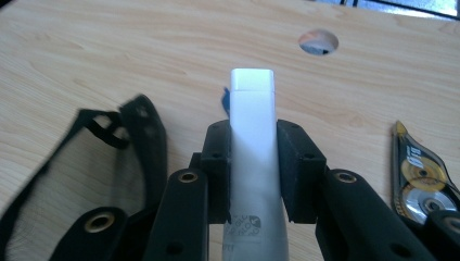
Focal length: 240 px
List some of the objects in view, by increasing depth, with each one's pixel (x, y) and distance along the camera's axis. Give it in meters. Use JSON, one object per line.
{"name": "black strap", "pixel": [147, 132], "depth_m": 0.189}
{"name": "black strap", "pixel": [106, 135], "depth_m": 0.230}

